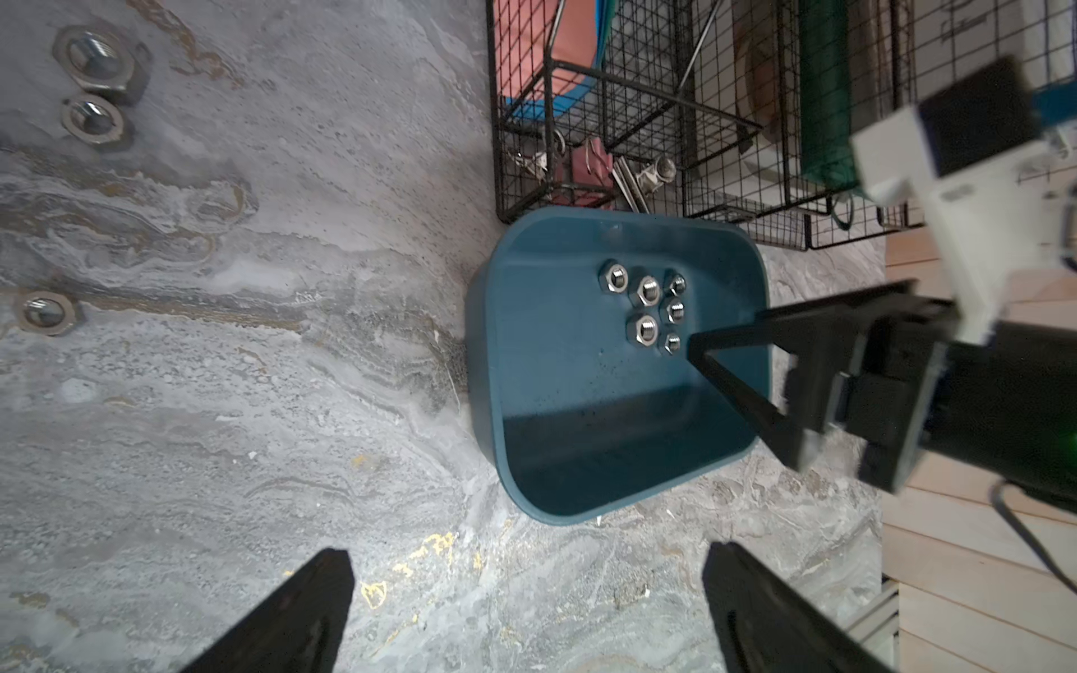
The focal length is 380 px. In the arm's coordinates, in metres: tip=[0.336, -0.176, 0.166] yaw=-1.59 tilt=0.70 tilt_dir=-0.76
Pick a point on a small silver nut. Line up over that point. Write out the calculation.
Small silver nut: pixel (615, 274)
Going straight down, the gripper lands at: (405, 441)
Error right in the picture ≈ 0.155 m
Error up in the picture ≈ 0.106 m
Picture right, in the arm's axes = (cos(yaw), sin(yaw)) = (cos(-1.59), sin(-1.59)) = (-0.019, -1.000)
Picture up, in the arm's axes = (-sin(yaw), cos(yaw)) = (1.000, -0.019)
Move = error right × picture right + error up × picture up = 0.155 × (-0.019, -1.000) + 0.106 × (1.000, -0.019) = (0.103, -0.157) m
Goal = tip + move = (0.336, -0.176) + (0.103, -0.157) = (0.439, -0.333) m
Distance to move = √(0.103² + (-0.157)²) = 0.188 m
Lined up already (within 0.02 m)? 0.188 ≥ 0.02, so no
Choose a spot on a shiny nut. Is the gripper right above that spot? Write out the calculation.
Shiny nut: pixel (671, 307)
Going straight down, the gripper lands at: (405, 441)
Error right in the picture ≈ 0.212 m
Error up in the picture ≈ 0.085 m
Picture right, in the arm's axes = (cos(yaw), sin(yaw)) = (cos(-1.59), sin(-1.59)) = (-0.019, -1.000)
Picture up, in the arm's axes = (-sin(yaw), cos(yaw)) = (1.000, -0.019)
Move = error right × picture right + error up × picture up = 0.212 × (-0.019, -1.000) + 0.085 × (1.000, -0.019) = (0.081, -0.214) m
Goal = tip + move = (0.336, -0.176) + (0.081, -0.214) = (0.417, -0.390) m
Distance to move = √(0.081² + (-0.214)²) = 0.229 m
Lined up (within 0.02 m)? 0.229 ≥ 0.02, so no
